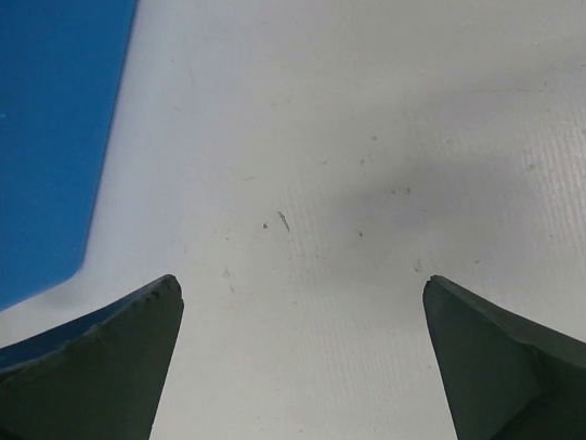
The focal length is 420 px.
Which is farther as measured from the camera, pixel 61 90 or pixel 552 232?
pixel 61 90

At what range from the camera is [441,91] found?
9.80 inches

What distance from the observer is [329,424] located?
1.014 ft

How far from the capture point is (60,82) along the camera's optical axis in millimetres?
291

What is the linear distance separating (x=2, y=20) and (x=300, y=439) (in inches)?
13.25

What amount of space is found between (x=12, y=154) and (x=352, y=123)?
22.0 centimetres

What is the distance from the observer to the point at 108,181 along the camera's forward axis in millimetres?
374

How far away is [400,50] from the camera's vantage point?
0.256 m

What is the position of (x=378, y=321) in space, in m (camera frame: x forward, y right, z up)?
(0.283, 0.058, -0.069)

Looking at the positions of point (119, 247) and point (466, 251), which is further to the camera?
point (119, 247)

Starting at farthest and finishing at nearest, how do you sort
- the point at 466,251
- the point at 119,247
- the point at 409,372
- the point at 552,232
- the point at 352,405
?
the point at 119,247 → the point at 352,405 → the point at 409,372 → the point at 466,251 → the point at 552,232

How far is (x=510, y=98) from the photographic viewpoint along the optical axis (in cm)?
23.4

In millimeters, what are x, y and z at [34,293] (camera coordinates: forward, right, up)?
(348, -212, -60)

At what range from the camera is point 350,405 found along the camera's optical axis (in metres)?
0.300

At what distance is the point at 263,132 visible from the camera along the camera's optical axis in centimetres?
30.3

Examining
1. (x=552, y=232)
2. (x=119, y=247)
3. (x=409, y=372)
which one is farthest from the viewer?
(x=119, y=247)

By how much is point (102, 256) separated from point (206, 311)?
120mm

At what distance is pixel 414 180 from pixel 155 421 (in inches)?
12.63

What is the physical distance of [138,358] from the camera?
111 mm

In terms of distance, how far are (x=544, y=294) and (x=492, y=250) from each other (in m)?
0.038

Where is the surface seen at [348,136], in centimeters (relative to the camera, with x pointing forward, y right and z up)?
(27.7, 3.6, 5.5)

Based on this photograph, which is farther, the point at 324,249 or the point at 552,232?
the point at 324,249

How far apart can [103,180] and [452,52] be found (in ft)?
0.979
